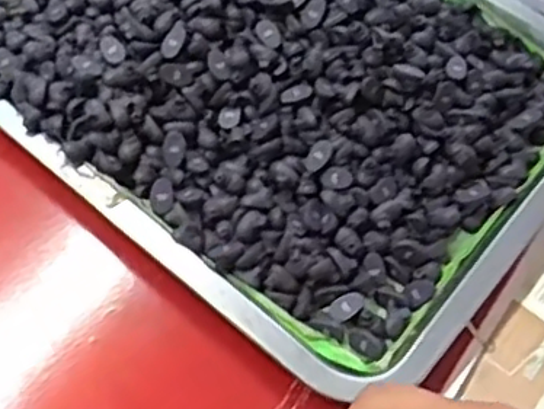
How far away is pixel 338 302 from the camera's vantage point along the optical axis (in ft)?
1.236

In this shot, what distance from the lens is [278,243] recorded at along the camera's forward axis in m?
0.377

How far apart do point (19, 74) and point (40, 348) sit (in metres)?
0.373

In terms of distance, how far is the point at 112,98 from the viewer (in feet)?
1.295

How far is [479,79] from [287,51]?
10.6cm

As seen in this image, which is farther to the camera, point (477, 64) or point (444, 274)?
point (477, 64)

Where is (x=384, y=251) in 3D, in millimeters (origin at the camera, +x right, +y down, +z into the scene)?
(54, 22, 390)

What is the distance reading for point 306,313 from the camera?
37.4cm

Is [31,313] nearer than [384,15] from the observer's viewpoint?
No

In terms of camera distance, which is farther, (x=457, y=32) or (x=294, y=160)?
(x=457, y=32)

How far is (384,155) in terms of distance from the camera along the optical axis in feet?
1.335

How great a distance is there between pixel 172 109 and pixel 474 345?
18.3cm

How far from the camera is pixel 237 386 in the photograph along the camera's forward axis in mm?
365

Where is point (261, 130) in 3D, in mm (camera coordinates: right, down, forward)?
(-6, -37, 406)

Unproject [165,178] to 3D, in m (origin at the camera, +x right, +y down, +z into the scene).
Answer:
(-0.051, -0.013, 0.387)

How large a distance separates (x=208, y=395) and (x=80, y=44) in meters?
0.187

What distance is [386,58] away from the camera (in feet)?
1.385

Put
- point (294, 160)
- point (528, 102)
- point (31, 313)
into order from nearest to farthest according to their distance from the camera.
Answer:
point (294, 160) → point (528, 102) → point (31, 313)

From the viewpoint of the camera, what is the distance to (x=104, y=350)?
14.31 inches

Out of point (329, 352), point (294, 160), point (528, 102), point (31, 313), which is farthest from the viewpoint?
point (31, 313)

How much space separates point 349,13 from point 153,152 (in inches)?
5.01

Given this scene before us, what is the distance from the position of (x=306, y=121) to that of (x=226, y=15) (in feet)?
0.234

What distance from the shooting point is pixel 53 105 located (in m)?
0.393
